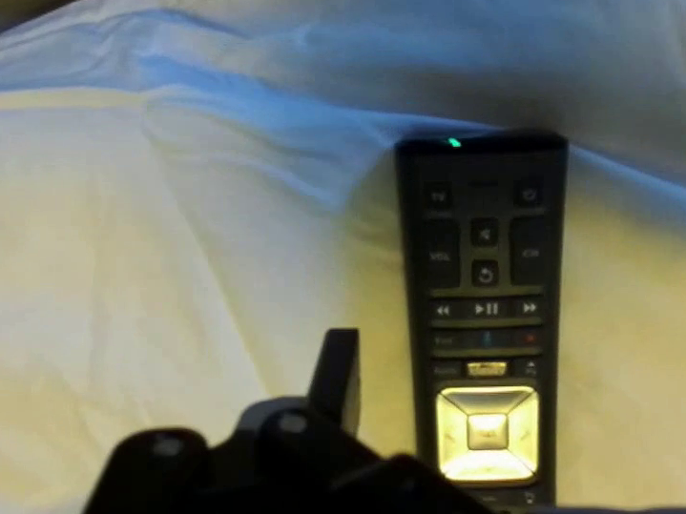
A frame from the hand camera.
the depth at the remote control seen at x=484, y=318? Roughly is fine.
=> It's about 8in away.
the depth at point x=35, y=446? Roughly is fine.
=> It's about 10in away.
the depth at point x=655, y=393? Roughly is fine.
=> It's about 8in away.
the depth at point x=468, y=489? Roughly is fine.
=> It's about 8in away.
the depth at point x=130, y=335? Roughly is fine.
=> It's about 10in away.
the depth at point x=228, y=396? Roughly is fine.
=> It's about 10in away.
